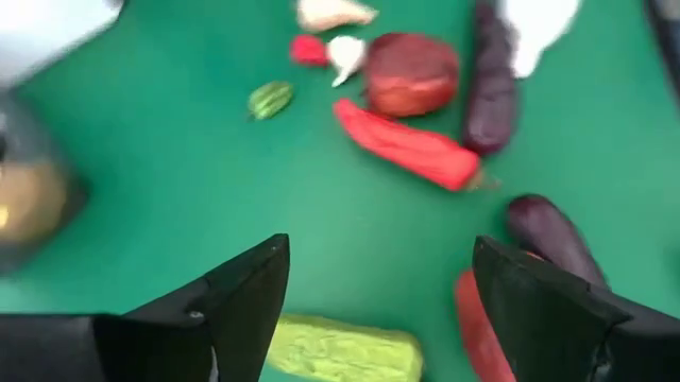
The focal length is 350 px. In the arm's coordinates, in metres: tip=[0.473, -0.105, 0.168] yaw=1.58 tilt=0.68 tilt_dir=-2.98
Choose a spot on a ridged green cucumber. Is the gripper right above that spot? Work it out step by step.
Ridged green cucumber: at (342, 351)
Spot straight below the gripper: (383, 288)
Error right in the image ≈ -0.027 m
Error up in the image ≈ -0.043 m
Image right, in the arm's axes = (cos(yaw), sin(yaw)) = (cos(1.58), sin(1.58)) = (-0.009, 1.000)
Image up, in the arm's axes = (-sin(yaw), cos(yaw)) = (-1.000, -0.009)
Move = error right × image right + error up × image up = -0.027 × (-0.009, 1.000) + (-0.043) × (-1.000, -0.009) = (0.043, -0.027) m
Target = tip + move = (0.473, -0.105) + (0.043, -0.027) = (0.516, -0.132) m
Length of the move = √(0.043² + (-0.027)²) = 0.051 m
Lined up (within 0.02 m)? 0.051 ≥ 0.02, so no
